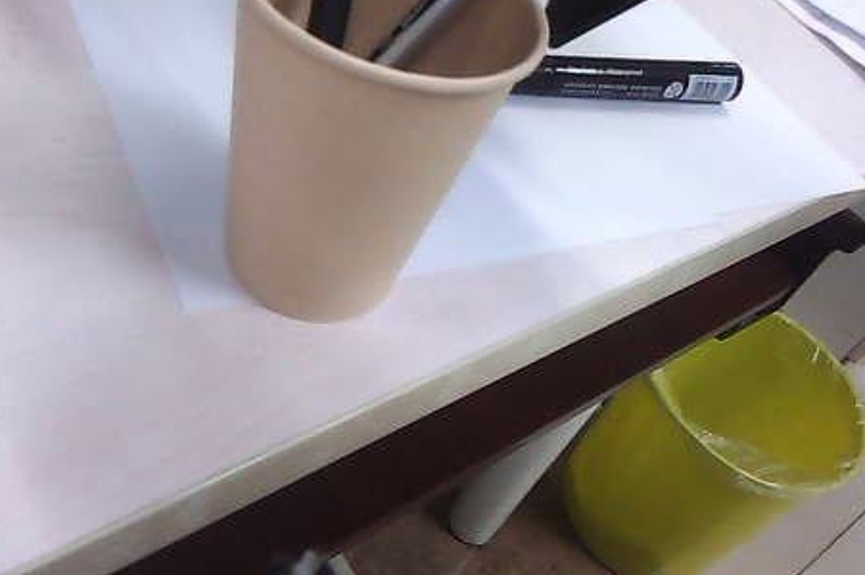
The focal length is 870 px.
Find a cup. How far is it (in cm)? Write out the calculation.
Location: (350, 146)
Edges: (232, 109), (493, 112)
Size in the image = sqrt((493 - 232)^2 + (112 - 109)^2) = 261 px
Actual size: about 6.2 cm
Depth = focal length * actual size / size in the image = 870 * 6.2 / 261 = 20.7 cm
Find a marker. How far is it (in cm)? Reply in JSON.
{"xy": [562, 75], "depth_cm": 35.3}
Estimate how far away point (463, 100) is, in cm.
18.7
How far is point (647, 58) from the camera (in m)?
0.375
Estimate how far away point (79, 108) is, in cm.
27.7
